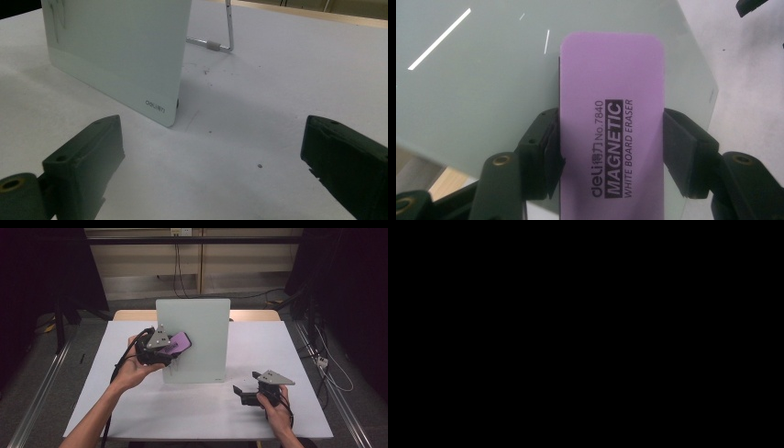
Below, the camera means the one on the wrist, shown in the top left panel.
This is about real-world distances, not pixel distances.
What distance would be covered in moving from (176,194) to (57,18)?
231 mm

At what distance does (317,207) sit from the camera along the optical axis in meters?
0.119

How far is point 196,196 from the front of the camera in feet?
0.418

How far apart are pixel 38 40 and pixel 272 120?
1.260ft

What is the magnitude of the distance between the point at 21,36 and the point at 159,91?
337 millimetres

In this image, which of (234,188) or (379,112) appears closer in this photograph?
(234,188)

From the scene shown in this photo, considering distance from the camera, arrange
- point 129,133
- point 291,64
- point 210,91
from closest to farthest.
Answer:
1. point 129,133
2. point 210,91
3. point 291,64

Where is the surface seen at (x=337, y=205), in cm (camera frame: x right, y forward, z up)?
(8.7, 12.0, -5.8)

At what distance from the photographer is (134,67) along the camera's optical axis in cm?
17.3

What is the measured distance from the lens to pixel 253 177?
0.443ft

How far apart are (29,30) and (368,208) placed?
498mm

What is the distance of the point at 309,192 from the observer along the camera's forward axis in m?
0.126

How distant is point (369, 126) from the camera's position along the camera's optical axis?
164mm

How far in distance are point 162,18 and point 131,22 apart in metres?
0.033

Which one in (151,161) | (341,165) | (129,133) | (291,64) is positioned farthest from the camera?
(291,64)

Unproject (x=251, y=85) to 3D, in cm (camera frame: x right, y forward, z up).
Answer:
(6.2, 21.0, 2.5)

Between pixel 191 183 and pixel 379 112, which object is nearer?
pixel 191 183

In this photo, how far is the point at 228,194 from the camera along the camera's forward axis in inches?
5.00

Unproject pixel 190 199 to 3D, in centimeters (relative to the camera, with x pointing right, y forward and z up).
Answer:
(-0.2, 12.6, -5.7)

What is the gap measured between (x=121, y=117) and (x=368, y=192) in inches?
6.81

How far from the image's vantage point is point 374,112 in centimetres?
17.5

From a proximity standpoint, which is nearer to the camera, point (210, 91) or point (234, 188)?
point (234, 188)

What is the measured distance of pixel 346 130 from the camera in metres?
0.075
